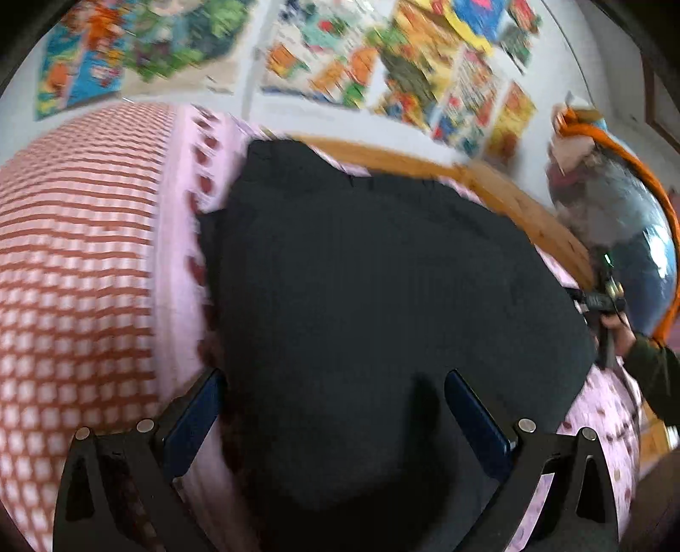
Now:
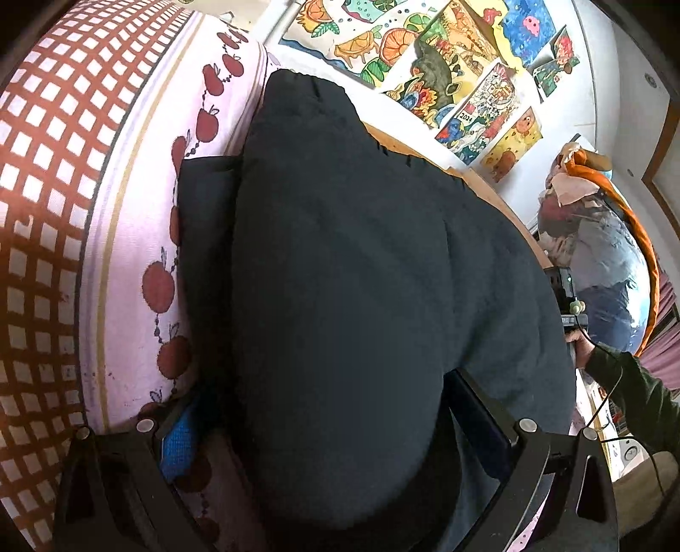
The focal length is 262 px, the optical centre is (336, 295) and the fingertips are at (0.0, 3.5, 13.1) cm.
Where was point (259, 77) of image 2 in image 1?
[234, 146]
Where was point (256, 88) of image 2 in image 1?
[234, 155]
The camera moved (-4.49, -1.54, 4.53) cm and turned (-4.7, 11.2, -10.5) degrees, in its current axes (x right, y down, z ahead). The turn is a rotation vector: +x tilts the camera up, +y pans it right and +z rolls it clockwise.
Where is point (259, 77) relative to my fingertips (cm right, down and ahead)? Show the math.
Match in image 1: (234, 146)
Lens distortion: too large to triangulate
Depth by eye ≈ 11.3 cm
Right of the camera ≈ -4.7 cm
Down from the camera ≈ -13.3 cm
From the fingertips = (right, down, depth) - fingertips = (-4.7, -13.3, 11.3) - (0.0, 3.5, 13.1) = (-4.7, -16.8, -1.8) cm
Between the fingers? no
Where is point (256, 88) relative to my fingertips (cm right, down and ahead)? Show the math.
Match in image 1: (234, 155)
Lens distortion: too large to triangulate
Depth by eye ≈ 11.3 cm
Right of the camera ≈ -4.7 cm
Down from the camera ≈ -12.1 cm
From the fingertips = (right, down, depth) - fingertips = (-4.7, -12.1, 11.3) - (0.0, 3.5, 13.1) = (-4.7, -15.6, -1.8) cm
Between the fingers? no
